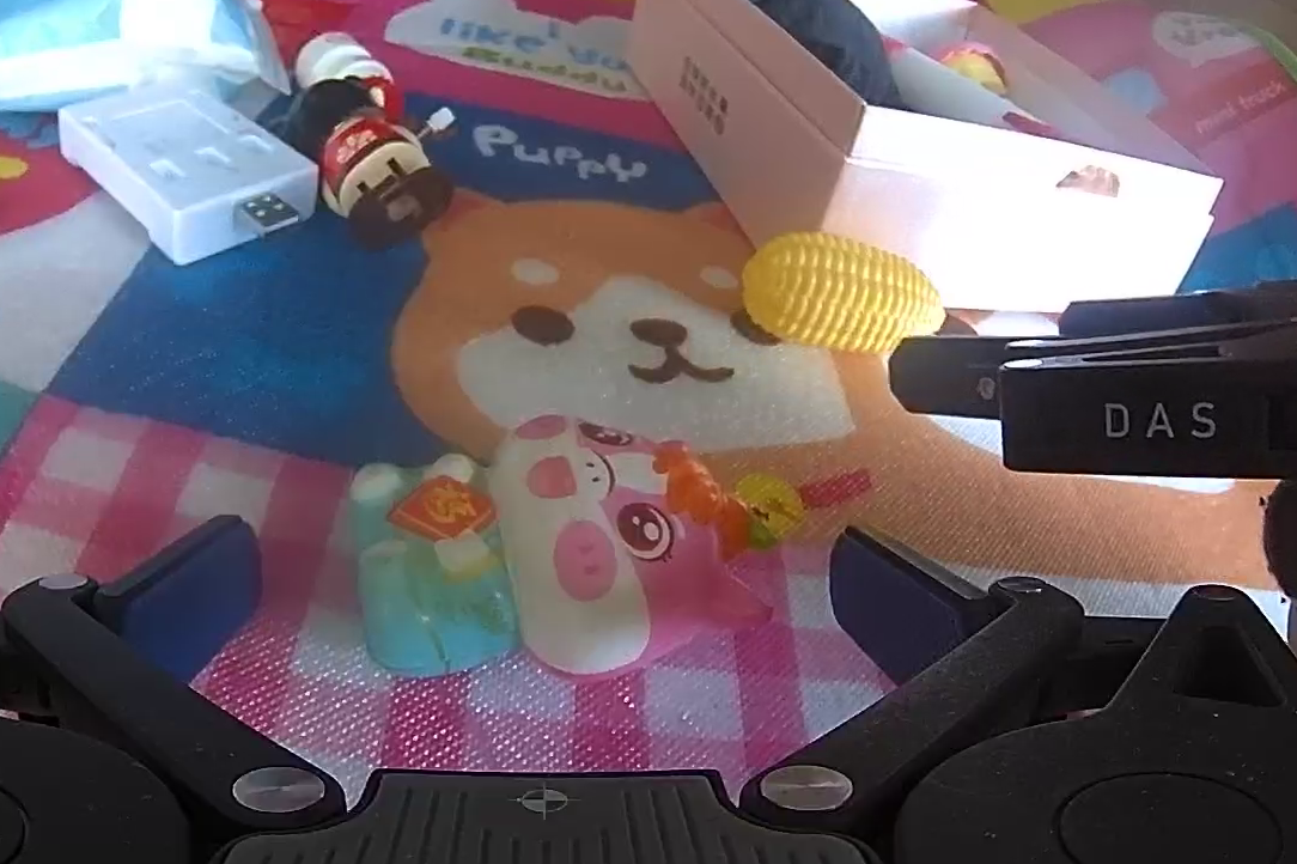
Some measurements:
Against the pink pig toy at 621,535, is the corn at 827,292 down or up in the picture?
up
Horizontally in the photo, is the path from the pink box at 973,200 to the pink pig toy at 621,535 to the right or to the left?
left
Is the corn at 827,292 under 60 mm wide?
Yes
Looking through the camera, how would the pink box at 973,200 have to move, left/right, up/down and forward/back, to end up at the corn at 827,292? Measure in mm.
59 to the left / 30 down / 20 back
If the pink pig toy at 621,535 stays put, does the corn at 827,292 need a nudge closer to the camera or farther from the camera to meet it?
closer
